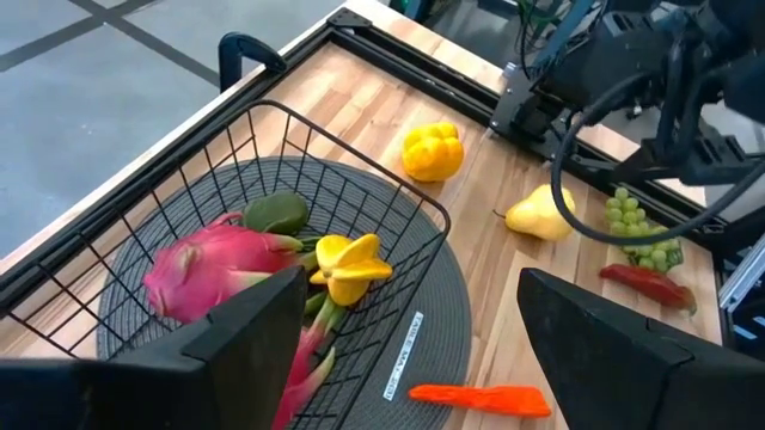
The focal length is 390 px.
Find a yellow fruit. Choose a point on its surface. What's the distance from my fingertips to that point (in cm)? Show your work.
Where the fingertips would meet: at (421, 286), depth: about 11.0 cm
Yellow fruit: at (434, 153), depth: about 49.3 cm
Ahead = object depth - fingertip depth = 49.3 - 11.0 = 38.3 cm
Right of the fingertips: about 5.3 cm
Down from the fingertips: about -10.2 cm
Total distance = sqrt(ahead^2 + right^2 + down^2) = sqrt(38.3^2 + 5.3^2 + (-10.2)^2) = 40.0 cm
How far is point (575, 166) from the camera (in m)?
0.632
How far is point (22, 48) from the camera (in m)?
1.645
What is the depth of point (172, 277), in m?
0.311
